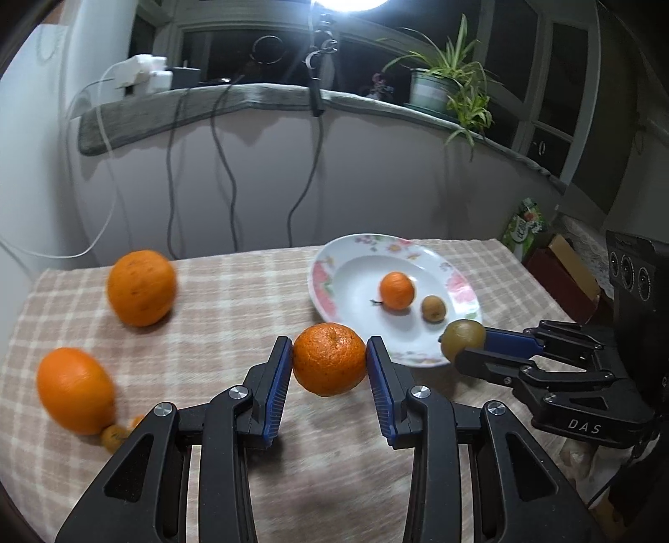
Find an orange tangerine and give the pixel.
[329, 359]
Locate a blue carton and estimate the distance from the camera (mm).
No blue carton visible.
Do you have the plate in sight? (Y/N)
Y.
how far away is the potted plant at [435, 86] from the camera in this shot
418 mm.
